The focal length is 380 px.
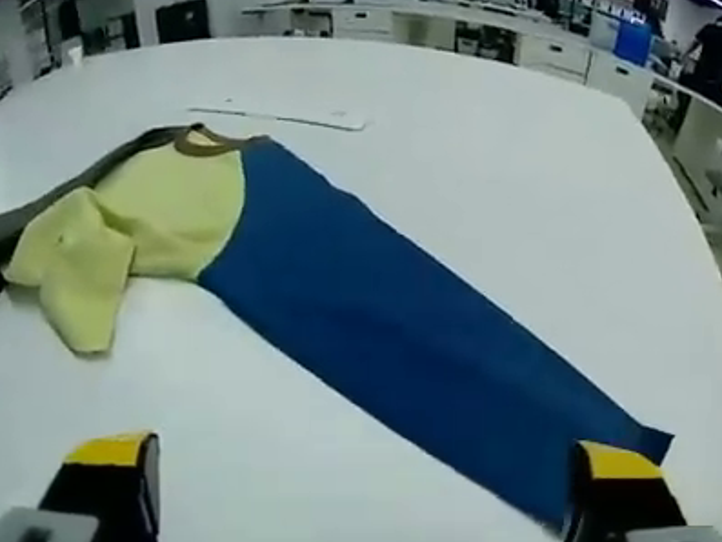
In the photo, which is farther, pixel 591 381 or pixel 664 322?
pixel 664 322

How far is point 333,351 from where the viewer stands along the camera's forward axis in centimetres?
21.0

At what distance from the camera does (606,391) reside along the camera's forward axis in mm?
189

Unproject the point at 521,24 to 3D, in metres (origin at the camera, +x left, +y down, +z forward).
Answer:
(-1.052, -1.604, 1.979)

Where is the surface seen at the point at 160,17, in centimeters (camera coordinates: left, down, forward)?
(145.6, -184.9, 207.4)

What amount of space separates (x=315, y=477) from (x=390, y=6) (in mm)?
2450

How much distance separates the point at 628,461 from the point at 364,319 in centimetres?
16.7

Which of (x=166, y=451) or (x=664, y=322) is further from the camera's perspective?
(x=664, y=322)

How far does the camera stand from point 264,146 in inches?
15.17

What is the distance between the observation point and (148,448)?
0.086 metres

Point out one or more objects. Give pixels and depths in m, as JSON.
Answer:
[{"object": "flat white sheet", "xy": [284, 115], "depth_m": 0.473}, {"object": "white bench", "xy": [484, 180], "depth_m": 0.359}, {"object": "blue mat", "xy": [393, 317], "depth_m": 0.228}]

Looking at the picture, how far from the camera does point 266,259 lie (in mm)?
261

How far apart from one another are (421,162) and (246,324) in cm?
24.8

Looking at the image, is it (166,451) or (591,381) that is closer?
(166,451)

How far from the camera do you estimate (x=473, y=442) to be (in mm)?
171

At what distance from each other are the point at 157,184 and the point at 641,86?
2.326 m

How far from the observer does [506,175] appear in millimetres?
368

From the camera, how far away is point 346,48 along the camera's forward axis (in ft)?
2.731
